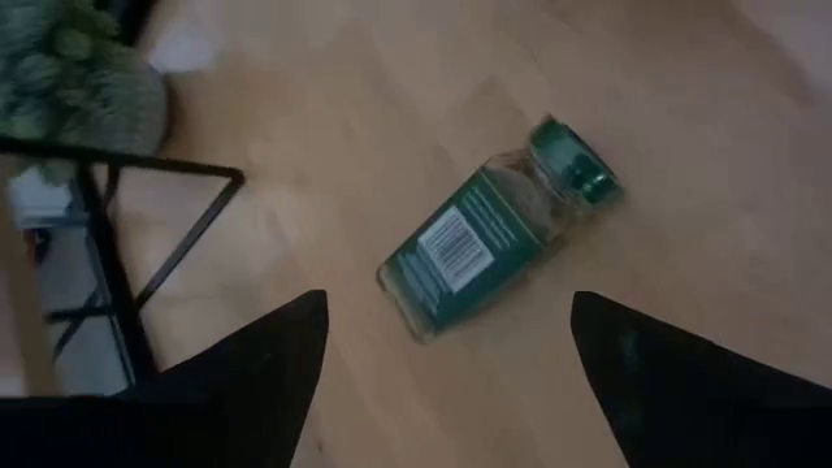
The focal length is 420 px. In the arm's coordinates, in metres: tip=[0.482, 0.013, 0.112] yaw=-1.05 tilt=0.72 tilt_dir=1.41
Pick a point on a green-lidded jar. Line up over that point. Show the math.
Green-lidded jar: at (484, 239)
Going straight down, the gripper lands at: (563, 293)
Offset right in the picture ≈ -0.017 m
Offset up in the picture ≈ 0.022 m
Picture right, in the arm's axes = (cos(yaw), sin(yaw)) = (cos(-1.05), sin(-1.05)) = (0.498, -0.867)
Picture up, in the arm's axes = (-sin(yaw), cos(yaw)) = (0.867, 0.498)
Move = offset right × picture right + offset up × picture up = -0.017 × (0.498, -0.867) + 0.022 × (0.867, 0.498) = (0.011, 0.026) m
Target = tip + move = (0.482, 0.013) + (0.011, 0.026) = (0.493, 0.039) m
Length of the move = √(0.011² + 0.026²) = 0.028 m
Already lined up (within 0.02 m)? 0.028 ≥ 0.02, so no
